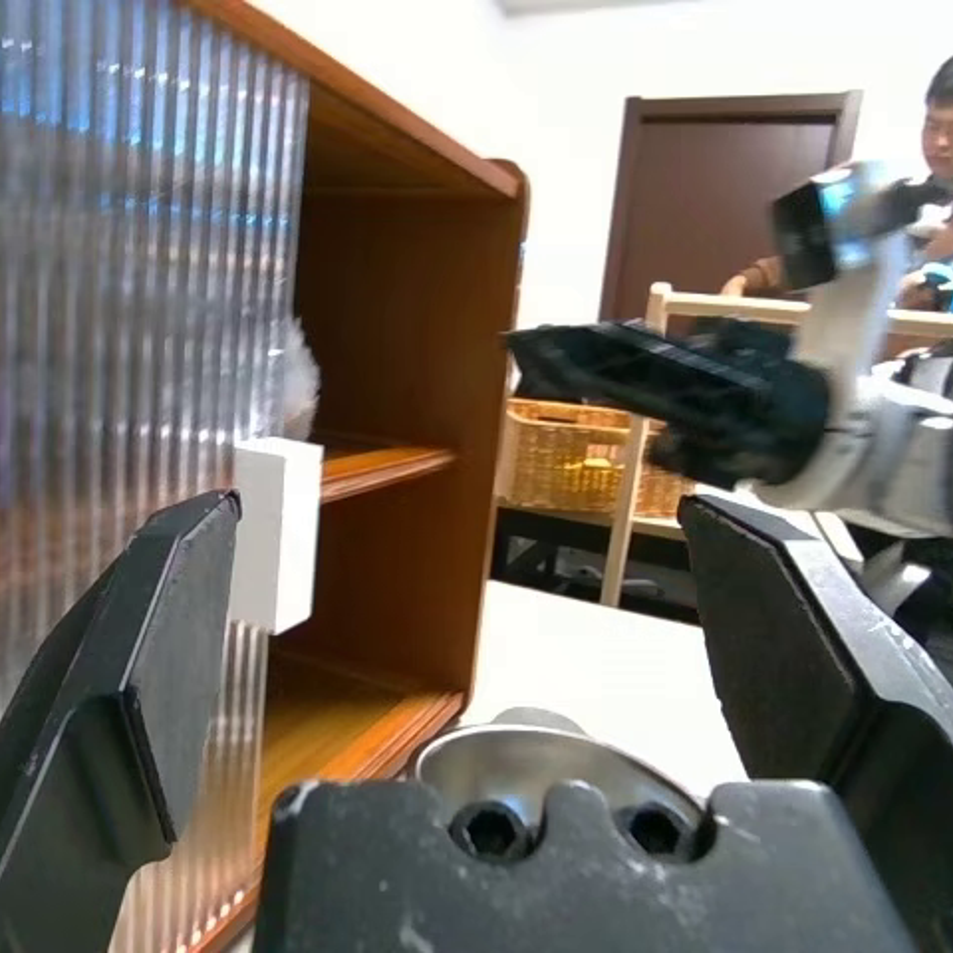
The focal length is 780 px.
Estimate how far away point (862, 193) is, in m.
0.286
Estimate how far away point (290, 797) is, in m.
0.062
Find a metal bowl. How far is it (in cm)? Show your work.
Pixel: (471, 749)
Edges: (411, 763), (686, 793)
Span in pixels = √((686 − 411)² + (793 − 763)²) = 277 px
Actual span ≈ 12.6 cm
Distance from the camera = focal length × actual span / span in pixels = 780 × 12.6 / 277 = 35.5 cm
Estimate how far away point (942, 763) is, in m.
0.065
